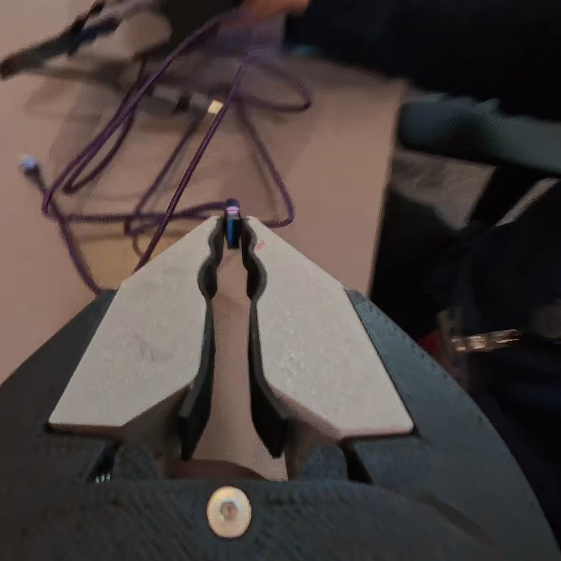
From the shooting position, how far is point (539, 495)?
0.885ft

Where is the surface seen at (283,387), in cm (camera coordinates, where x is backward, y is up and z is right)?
(-7.3, -2.0, -0.1)

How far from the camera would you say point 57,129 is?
0.925ft

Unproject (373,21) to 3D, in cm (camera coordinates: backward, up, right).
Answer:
(-30.2, 21.5, 7.3)

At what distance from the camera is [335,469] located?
2.43 inches

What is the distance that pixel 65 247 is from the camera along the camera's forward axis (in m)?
0.245

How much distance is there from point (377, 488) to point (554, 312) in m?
0.290

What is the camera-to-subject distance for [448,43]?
0.319 metres

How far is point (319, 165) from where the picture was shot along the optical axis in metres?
0.300

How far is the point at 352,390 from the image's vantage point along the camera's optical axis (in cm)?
7.5

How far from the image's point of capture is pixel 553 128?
0.442 m

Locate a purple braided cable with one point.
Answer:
(176, 198)
